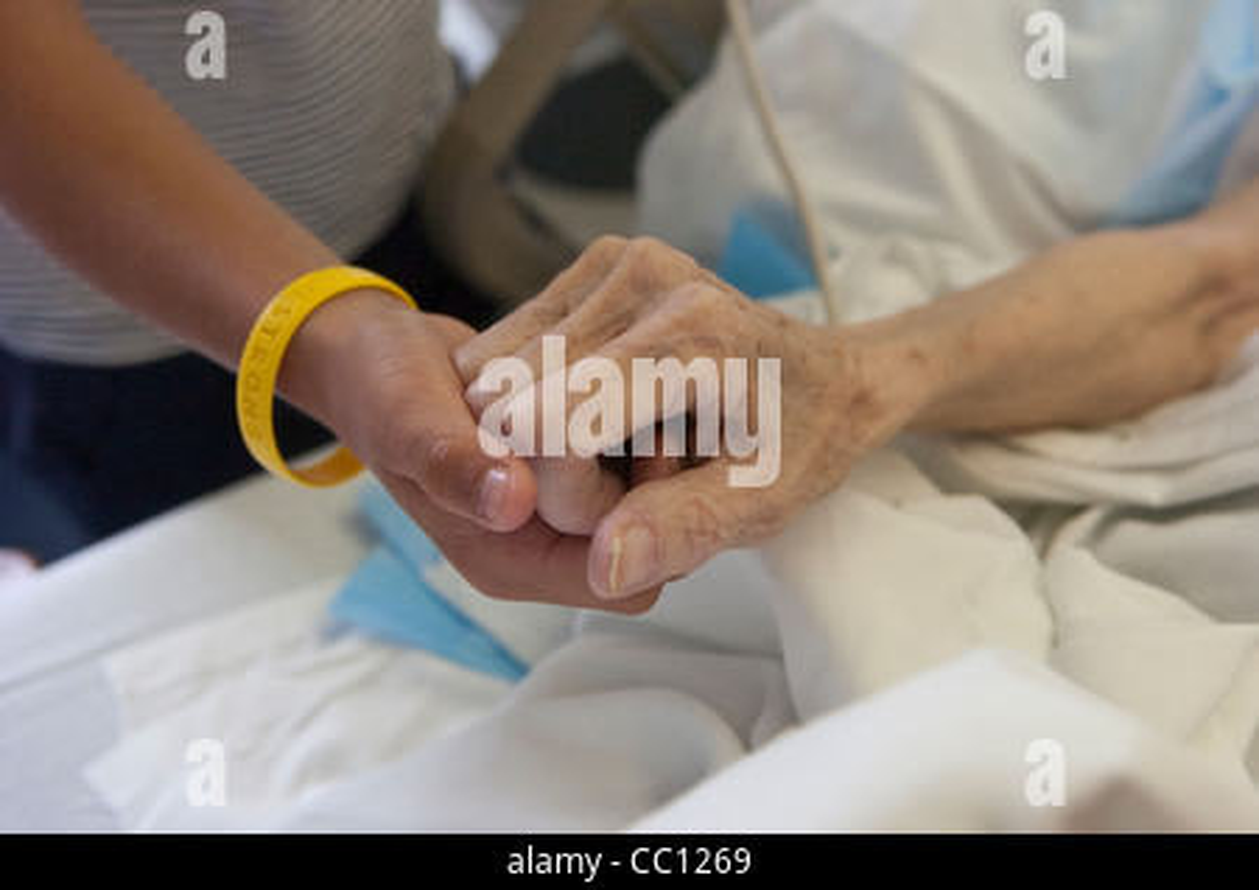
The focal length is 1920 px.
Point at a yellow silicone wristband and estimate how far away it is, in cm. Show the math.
Location: (269, 370)
Edge pixels: (269, 471), (317, 272)
Apparent size = √((317 - 269)² + (471 - 272)²) = 205 px
Real size ≈ 5.5 cm
Depth = focal length × real size / apparent size = 1920 × 5.5 / 205 = 51.5 cm
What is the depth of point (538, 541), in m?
0.491
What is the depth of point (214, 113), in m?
0.616
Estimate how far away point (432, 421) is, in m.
0.468
